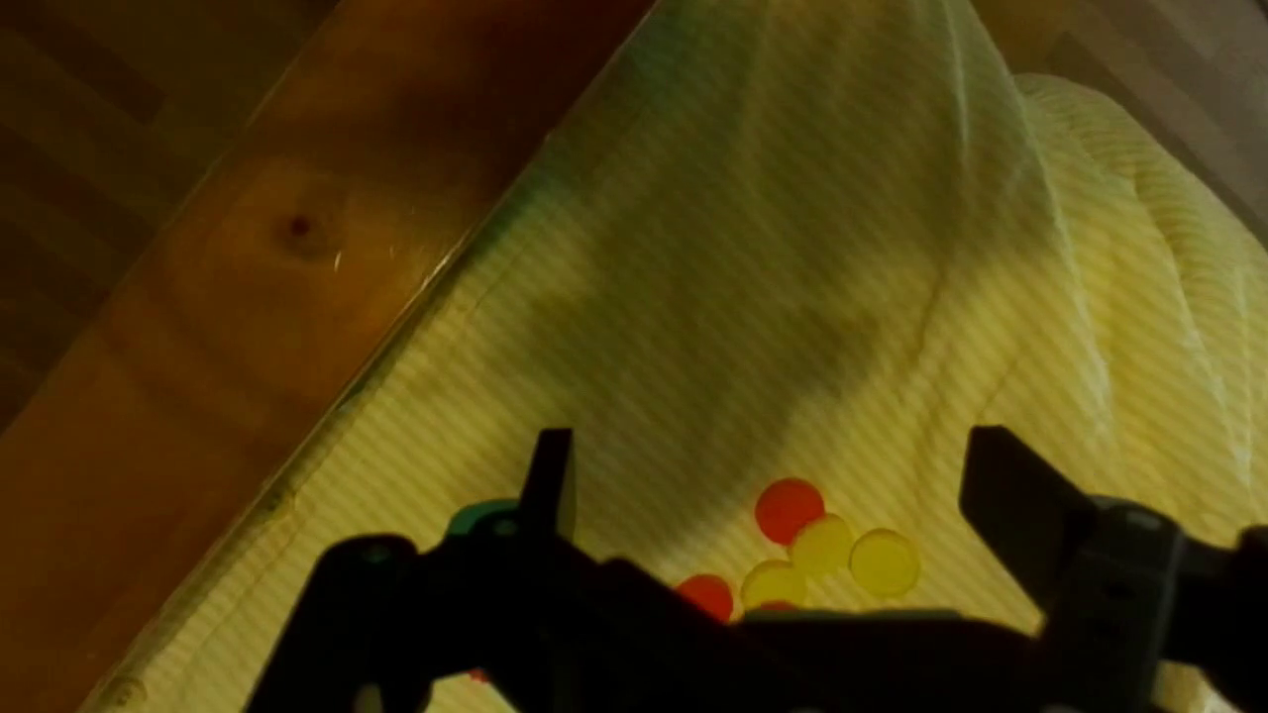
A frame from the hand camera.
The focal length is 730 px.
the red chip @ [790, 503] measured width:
0.031 m.
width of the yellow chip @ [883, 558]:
0.035 m.
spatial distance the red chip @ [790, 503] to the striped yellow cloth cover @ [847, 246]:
0.117 m.
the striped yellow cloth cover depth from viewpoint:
0.305 m.
